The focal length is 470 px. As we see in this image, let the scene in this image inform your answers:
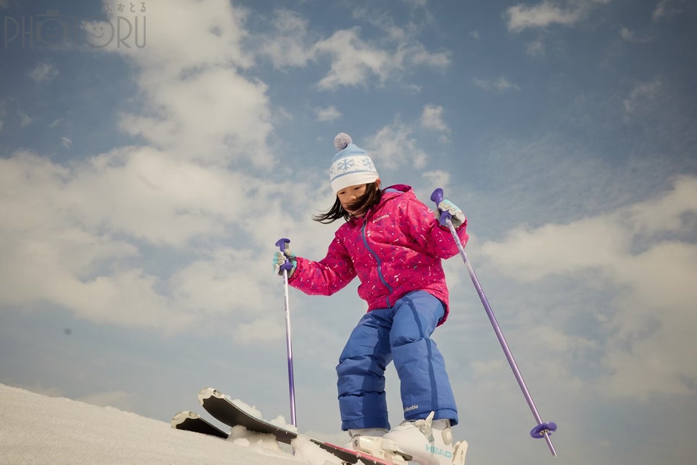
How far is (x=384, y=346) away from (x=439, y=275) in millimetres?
768

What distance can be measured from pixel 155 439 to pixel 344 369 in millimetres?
1900

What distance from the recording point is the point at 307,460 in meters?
2.26

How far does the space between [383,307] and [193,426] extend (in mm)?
1831

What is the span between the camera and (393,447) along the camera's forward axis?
2.81 meters

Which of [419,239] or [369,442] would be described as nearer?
[369,442]

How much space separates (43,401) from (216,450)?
867mm

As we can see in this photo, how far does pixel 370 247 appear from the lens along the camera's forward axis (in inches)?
159

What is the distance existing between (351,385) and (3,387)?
210cm

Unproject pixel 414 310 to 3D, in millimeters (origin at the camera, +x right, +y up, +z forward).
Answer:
(491, -577, 3490)

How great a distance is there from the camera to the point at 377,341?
11.9 feet

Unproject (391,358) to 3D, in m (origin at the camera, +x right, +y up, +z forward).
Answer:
(0.34, -1.00, 3.73)

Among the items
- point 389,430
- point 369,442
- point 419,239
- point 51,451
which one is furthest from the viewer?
point 419,239

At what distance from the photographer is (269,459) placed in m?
1.91

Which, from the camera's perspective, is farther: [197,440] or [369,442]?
[369,442]

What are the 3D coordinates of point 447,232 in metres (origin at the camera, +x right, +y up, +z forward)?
(0.80, 0.00, 3.79)

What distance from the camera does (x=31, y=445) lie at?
4.37 ft

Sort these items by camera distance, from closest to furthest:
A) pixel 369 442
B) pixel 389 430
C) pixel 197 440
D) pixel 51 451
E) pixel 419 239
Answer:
1. pixel 51 451
2. pixel 197 440
3. pixel 369 442
4. pixel 389 430
5. pixel 419 239

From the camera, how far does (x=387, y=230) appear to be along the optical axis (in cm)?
402

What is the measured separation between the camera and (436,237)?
152 inches

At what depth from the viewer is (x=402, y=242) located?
3.95 meters

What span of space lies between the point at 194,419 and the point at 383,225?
2228mm

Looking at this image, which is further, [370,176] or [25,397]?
[370,176]
